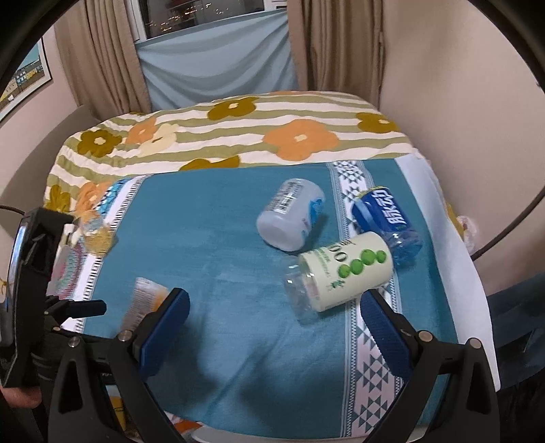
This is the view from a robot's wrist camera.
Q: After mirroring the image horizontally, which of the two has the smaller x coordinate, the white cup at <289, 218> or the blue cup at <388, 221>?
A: the blue cup
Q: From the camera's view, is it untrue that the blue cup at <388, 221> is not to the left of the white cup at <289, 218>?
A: no
